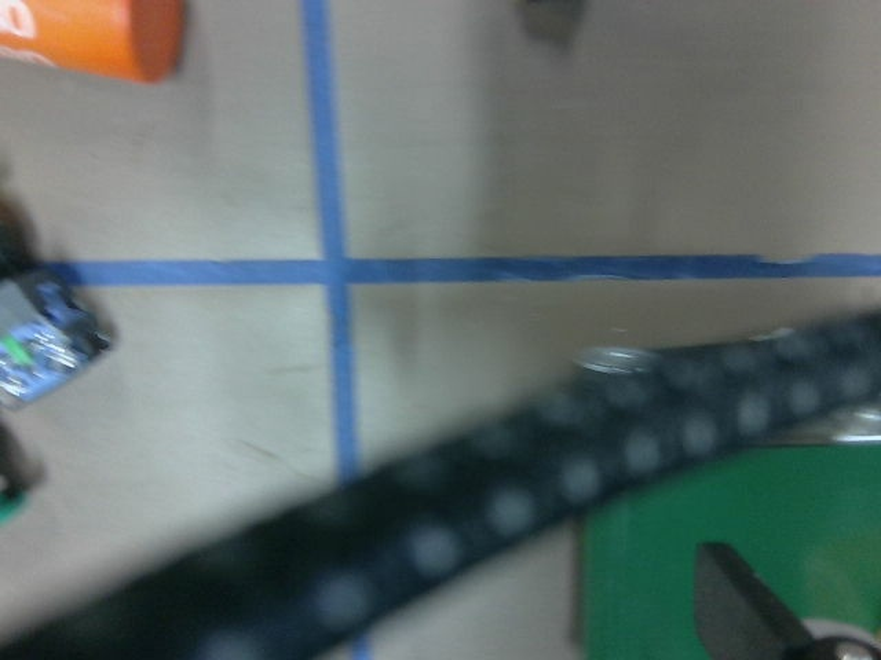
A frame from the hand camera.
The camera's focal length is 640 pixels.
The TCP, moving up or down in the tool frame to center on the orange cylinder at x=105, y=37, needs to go 14.4 centimeters up.
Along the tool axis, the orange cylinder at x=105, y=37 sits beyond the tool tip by 5.2 centimeters.
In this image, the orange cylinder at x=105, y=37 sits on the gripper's left.
